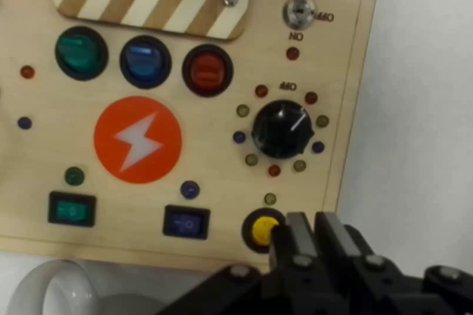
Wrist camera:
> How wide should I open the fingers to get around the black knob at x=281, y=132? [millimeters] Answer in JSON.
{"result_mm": 26}
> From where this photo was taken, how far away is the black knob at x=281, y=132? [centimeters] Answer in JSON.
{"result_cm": 18}
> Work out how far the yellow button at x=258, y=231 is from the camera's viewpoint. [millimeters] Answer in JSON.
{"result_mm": 205}
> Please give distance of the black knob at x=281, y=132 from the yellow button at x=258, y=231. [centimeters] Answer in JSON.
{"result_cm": 5}
